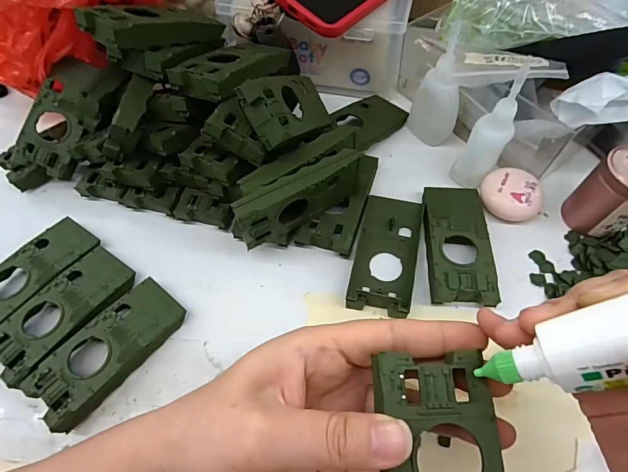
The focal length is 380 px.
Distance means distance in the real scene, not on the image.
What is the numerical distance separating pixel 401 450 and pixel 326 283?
0.169 metres

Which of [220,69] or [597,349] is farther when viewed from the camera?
[220,69]

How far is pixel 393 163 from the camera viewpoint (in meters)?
0.359

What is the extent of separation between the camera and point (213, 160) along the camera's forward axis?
0.289 meters

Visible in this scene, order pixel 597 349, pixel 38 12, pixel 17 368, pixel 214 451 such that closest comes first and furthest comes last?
pixel 597 349
pixel 214 451
pixel 17 368
pixel 38 12

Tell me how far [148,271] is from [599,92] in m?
0.355

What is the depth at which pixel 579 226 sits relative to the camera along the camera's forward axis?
1.019 ft

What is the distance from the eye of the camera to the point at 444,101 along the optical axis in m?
0.325

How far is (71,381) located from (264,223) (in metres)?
0.165

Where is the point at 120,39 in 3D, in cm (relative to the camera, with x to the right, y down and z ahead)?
(-13.4, -13.6, 26.3)

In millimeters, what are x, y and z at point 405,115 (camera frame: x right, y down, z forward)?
(91, -119, 376)

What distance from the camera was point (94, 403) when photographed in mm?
255

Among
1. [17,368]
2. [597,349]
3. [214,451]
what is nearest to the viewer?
[597,349]

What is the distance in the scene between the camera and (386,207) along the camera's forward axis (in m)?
0.334

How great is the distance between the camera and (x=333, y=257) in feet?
1.027

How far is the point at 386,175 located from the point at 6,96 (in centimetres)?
44.2

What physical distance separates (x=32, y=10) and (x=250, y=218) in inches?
10.22

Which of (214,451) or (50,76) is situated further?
(50,76)

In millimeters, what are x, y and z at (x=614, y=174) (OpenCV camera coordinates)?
(211, -43, 267)

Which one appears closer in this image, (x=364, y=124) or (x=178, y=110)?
(x=178, y=110)

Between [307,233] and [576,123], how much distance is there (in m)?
0.215

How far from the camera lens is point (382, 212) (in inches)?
13.01

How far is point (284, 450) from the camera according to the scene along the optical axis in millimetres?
138
